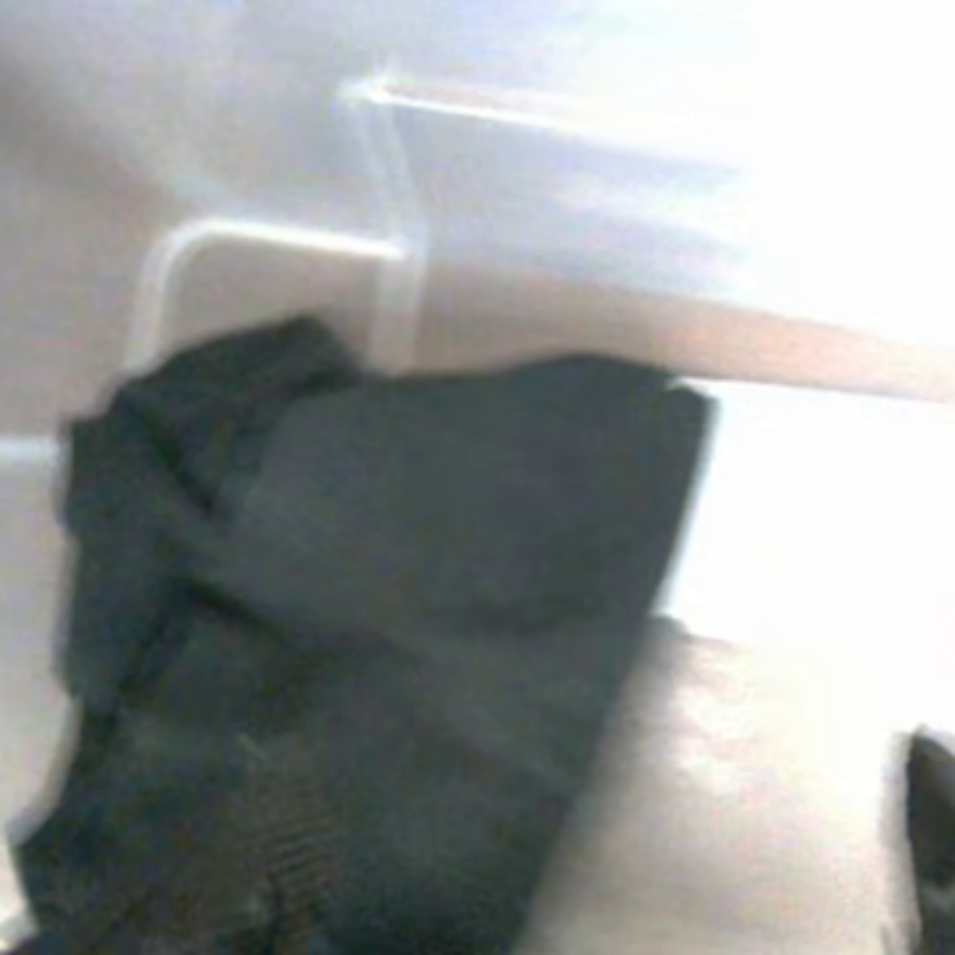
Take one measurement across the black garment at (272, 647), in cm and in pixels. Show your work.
True size: about 14.4 cm
Opposite edges: (73, 621), (617, 692)
Size in the image = sqrt((617 - 73)^2 + (692 - 621)^2) = 549 px
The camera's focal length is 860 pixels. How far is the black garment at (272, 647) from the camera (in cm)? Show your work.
Depth = focal length * true size / size in the image = 860 * 14.4 / 549 = 22.6 cm
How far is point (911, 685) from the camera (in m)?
0.26
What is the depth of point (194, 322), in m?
0.27
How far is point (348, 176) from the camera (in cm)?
26.4
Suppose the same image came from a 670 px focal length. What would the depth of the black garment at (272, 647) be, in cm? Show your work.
Depth = focal length * true size / size in the image = 670 * 14.4 / 549 = 17.6 cm
